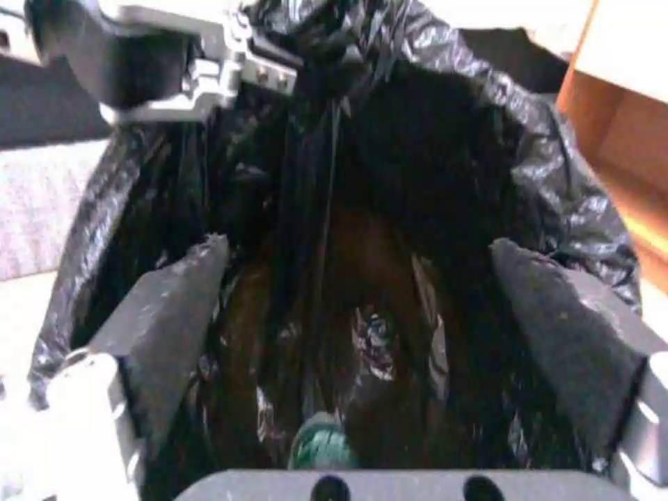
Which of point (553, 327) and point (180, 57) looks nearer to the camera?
point (553, 327)

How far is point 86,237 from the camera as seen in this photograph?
146 mm

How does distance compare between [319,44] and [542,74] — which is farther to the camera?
[542,74]

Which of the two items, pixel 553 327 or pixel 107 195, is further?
pixel 107 195

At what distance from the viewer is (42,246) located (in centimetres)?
55.7

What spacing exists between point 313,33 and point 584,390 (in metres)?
0.164

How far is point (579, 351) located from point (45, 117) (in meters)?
0.645

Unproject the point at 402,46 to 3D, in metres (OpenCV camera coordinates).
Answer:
(0.036, -0.081, 0.178)

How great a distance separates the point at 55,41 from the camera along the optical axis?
0.438 feet

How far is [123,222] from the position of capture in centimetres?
15.2

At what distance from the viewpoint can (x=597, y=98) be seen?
94.4 centimetres

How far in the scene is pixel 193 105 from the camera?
0.482 feet

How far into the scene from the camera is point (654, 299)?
2.423 ft

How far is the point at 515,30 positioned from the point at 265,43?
35.29 inches

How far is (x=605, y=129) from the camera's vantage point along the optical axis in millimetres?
1036

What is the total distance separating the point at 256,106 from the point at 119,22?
0.084m

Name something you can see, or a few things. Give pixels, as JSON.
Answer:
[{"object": "green-labelled bottle", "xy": [321, 446]}, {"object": "bin", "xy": [390, 209]}]

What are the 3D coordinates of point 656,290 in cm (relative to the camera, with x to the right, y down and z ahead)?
(72.3, 6.7, 75.6)
